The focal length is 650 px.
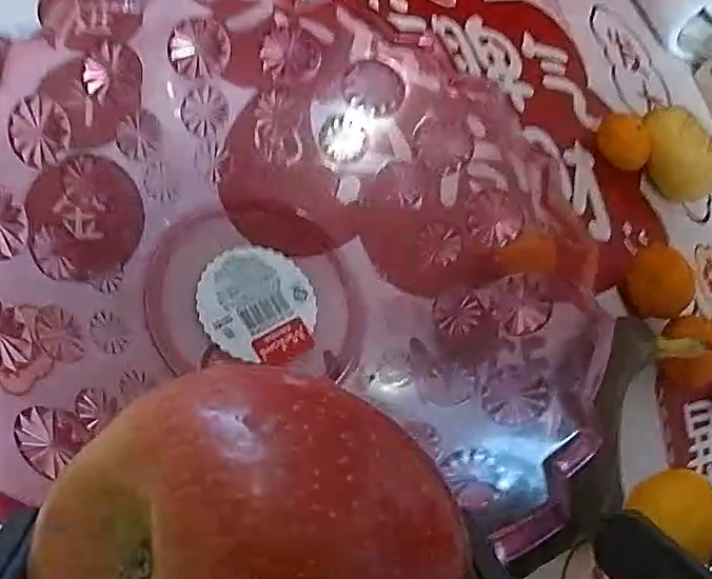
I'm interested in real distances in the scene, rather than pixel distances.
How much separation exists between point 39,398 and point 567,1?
1.740 feet

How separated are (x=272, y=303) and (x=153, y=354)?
57 millimetres

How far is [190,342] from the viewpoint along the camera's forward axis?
0.855ft

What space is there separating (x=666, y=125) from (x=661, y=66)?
0.592 feet

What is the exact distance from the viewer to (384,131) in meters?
0.31

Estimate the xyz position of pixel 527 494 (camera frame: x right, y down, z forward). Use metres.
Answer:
(0.066, 0.074, 0.228)

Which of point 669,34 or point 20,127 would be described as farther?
point 669,34

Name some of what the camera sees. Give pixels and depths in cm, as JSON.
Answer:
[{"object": "red apple", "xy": [249, 573], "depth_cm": 6.8}]

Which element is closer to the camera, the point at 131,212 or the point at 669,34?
the point at 131,212

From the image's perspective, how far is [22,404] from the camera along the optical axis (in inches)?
7.23

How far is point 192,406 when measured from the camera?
8.1 cm

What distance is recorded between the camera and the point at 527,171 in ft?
0.96

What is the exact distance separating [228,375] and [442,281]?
0.22 meters

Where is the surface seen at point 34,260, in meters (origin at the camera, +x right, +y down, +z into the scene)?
(-0.118, -0.013, 0.218)

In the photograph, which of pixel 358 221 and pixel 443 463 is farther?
pixel 358 221

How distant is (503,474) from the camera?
9.39 inches

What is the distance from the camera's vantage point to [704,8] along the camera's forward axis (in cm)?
50.3

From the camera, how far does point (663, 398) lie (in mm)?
372
